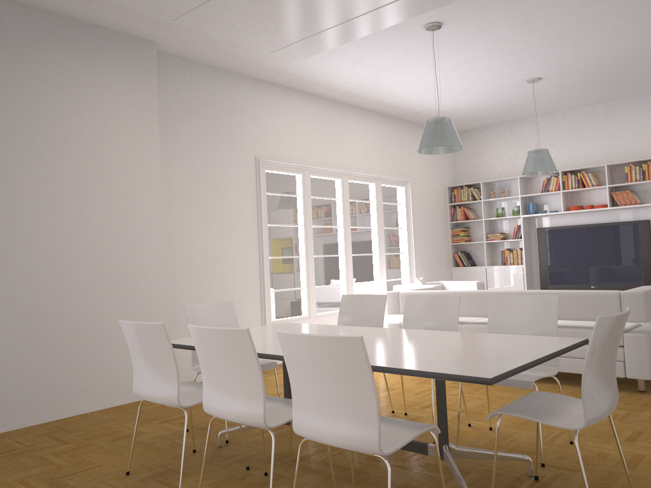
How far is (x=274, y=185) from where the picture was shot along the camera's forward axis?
23.2 ft

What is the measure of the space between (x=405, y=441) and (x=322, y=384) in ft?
1.36

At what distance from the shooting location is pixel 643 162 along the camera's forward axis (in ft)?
27.3

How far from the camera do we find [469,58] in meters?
6.56

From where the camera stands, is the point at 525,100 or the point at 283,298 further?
the point at 525,100

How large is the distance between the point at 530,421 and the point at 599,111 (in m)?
6.42

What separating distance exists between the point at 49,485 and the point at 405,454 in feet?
6.90

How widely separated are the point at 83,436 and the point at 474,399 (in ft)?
10.2

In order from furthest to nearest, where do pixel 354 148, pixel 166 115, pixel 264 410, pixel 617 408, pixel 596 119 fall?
pixel 596 119
pixel 354 148
pixel 166 115
pixel 617 408
pixel 264 410

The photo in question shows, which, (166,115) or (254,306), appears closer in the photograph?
(166,115)

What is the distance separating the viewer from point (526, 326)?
374 centimetres

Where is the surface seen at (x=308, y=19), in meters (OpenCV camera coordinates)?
(-0.15, -1.85, 4.89)

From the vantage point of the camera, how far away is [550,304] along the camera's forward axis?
3670 millimetres

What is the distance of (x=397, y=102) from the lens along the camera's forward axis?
8267mm

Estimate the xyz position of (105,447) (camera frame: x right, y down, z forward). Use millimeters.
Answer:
(-1532, 1494, 3919)

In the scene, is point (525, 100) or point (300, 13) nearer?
point (300, 13)

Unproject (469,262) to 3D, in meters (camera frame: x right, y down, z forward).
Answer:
(2.54, 0.53, 9.96)

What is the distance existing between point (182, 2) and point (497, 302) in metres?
3.33

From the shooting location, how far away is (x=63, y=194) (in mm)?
4879

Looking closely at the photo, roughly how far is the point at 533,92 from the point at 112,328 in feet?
21.0

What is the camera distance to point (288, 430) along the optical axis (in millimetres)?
4108

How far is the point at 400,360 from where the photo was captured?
2.71 m

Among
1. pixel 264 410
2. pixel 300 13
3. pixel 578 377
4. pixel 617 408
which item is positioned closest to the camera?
pixel 264 410
